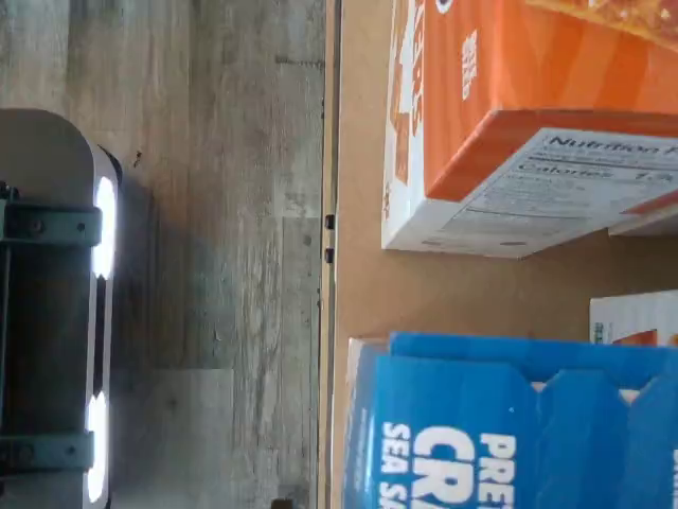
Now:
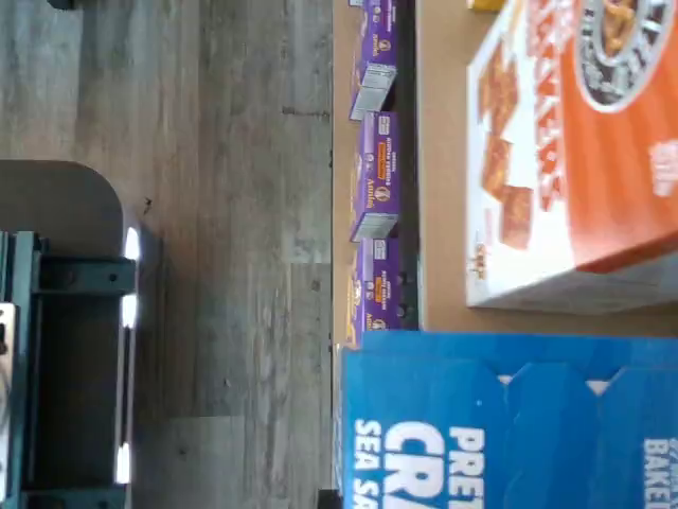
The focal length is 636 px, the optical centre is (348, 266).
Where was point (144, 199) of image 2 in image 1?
[134, 151]
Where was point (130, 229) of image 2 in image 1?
[103, 179]
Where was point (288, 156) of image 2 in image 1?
[280, 107]
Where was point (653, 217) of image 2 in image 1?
[460, 126]
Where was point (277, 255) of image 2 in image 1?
[268, 209]
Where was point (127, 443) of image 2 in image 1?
[103, 392]
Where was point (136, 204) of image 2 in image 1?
[126, 156]
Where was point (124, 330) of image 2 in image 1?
[96, 280]
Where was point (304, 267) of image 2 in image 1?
[295, 222]
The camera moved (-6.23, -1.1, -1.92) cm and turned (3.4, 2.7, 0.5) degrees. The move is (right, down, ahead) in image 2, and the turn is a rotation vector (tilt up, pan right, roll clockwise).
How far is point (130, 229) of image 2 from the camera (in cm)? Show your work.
Same point in image 1: (103, 179)
Lens distortion: small
Without the rotation = (103, 179) rotated by (-3.4, -2.7, -0.5) degrees = (69, 218)
Parallax in x = 69 - 130 = -61 px
Pixels from centre = 69 - 348 = -279 px
Depth = (focal length * move right - pixels from centre * move ahead) / parallax = (636 * (-6.23) - (-279) * (-1.92)) / (-61) = (-3962.28 - 535.68) / (-61) = -4497.96 / (-61) = 73.7 cm
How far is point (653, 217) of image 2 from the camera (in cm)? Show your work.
Same point in image 1: (460, 126)
Lens distortion: small
Without the rotation = (460, 126) rotated by (-3.4, -2.7, -0.5) degrees = (427, 165)
Parallax in x = 427 - 653 = -226 px
Pixels from centre = 427 - 348 = 79 px
Depth = (focal length * move right - pixels from centre * move ahead) / parallax = (636 * (-6.23) - 79 * (-1.92)) / (-226) = (-3962.28 - (-151.68)) / (-226) = -3810.6 / (-226) = 16.9 cm
